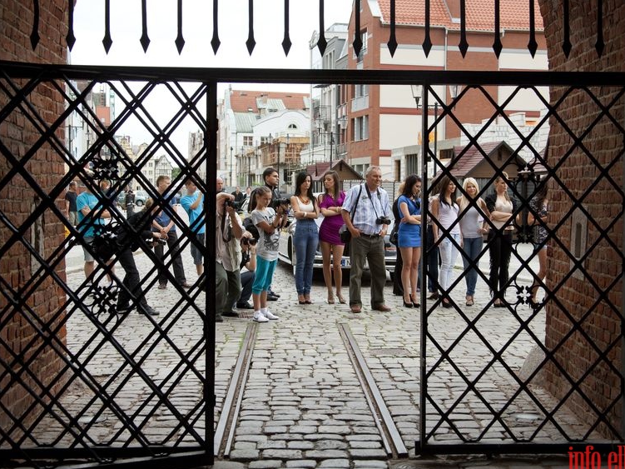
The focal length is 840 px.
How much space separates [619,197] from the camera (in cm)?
537

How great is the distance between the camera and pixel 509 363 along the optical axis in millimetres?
8146

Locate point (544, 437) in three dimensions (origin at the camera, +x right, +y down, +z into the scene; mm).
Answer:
(1565, 1369, 5610)

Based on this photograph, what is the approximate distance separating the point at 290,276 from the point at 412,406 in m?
10.4

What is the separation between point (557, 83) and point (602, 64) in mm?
714

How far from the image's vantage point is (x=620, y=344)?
5.41 meters

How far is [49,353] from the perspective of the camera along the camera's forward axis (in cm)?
649

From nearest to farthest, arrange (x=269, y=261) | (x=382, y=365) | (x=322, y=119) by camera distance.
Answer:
(x=382, y=365) → (x=269, y=261) → (x=322, y=119)

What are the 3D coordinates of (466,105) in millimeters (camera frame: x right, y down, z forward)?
(9716, -8141, 52643)

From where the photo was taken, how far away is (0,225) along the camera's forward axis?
5.24 meters

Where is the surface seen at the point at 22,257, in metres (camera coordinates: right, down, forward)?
(-1.99, 0.16, 5.77)

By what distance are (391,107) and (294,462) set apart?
169 feet

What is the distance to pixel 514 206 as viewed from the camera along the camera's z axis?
11.7 metres

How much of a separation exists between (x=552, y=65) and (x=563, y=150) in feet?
2.27

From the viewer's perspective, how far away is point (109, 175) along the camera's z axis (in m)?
5.06

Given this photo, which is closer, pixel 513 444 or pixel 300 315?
pixel 513 444

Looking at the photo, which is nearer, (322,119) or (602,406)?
(602,406)

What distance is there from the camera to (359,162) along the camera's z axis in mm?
58942

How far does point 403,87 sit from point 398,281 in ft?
142

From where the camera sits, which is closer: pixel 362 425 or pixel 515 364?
pixel 362 425

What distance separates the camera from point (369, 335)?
31.8 feet

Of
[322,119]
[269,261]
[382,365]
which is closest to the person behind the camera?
[382,365]

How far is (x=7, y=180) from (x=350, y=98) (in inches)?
2231
